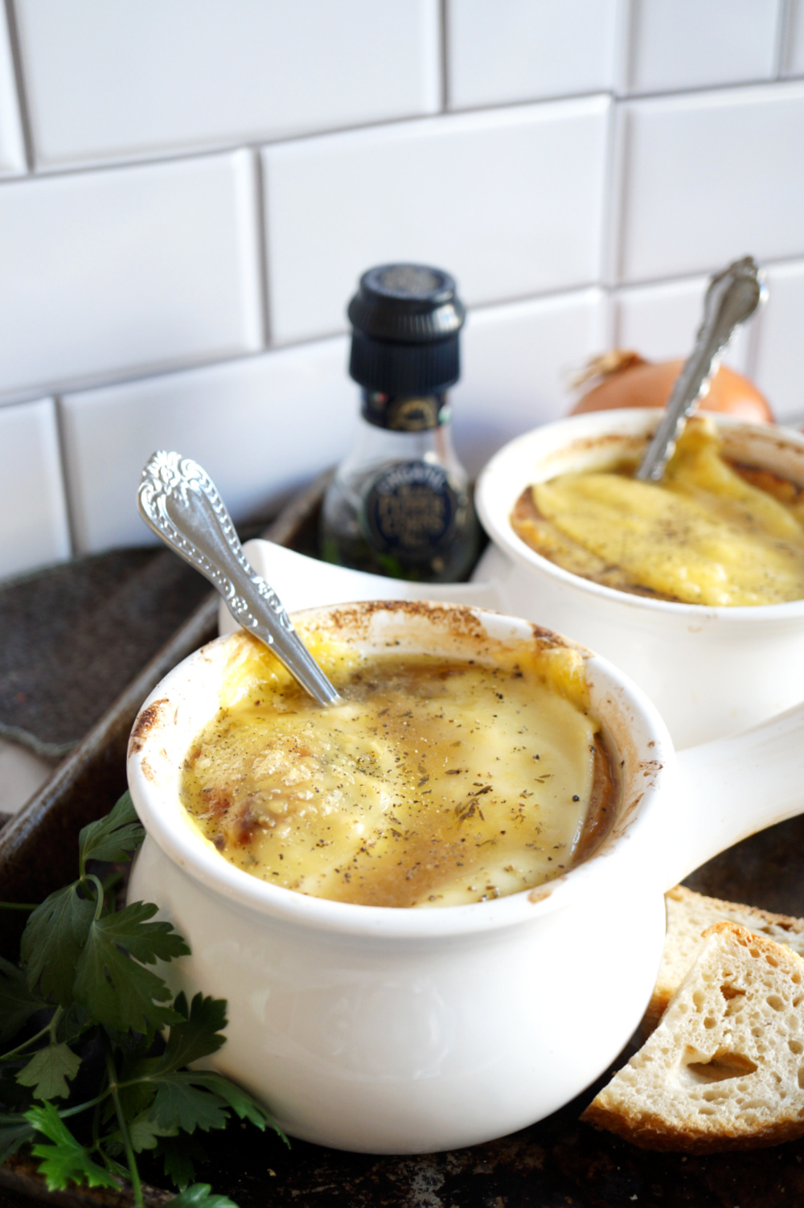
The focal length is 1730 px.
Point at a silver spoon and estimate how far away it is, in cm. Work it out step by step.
Location: (223, 560)
Edges: (149, 459), (330, 703)
Span in pixels = √((330 - 149)² + (703 - 459)²) = 304 px
Physical span ≈ 7.4 cm
Depth = focal length · physical span / span in pixels = 1730 · 7.4 / 304 = 42.1 cm
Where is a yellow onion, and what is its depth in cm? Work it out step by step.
Location: (658, 385)
Edges: (576, 378), (767, 400)
Span in pixels = √((767 - 576)² + (400 - 378)²) = 192 px
Physical span ≈ 6.6 cm
Depth = focal length · physical span / span in pixels = 1730 · 6.6 / 192 = 59.5 cm
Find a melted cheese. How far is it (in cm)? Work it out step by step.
Location: (399, 774)
Edges: (182, 786), (592, 764)
Span in pixels = √((592 - 182)² + (786 - 764)²) = 411 px
Physical span ≈ 9.5 cm
Depth = focal length · physical span / span in pixels = 1730 · 9.5 / 411 = 40.0 cm
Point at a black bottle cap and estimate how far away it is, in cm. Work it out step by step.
Location: (406, 330)
Edges: (404, 394), (408, 265)
Span in pixels = √((408 - 404)² + (394 - 265)²) = 129 px
Physical span ≈ 3.8 cm
Depth = focal length · physical span / span in pixels = 1730 · 3.8 / 129 = 51.0 cm
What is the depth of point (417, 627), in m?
0.44
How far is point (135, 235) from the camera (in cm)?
53.0
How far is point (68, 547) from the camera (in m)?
0.57
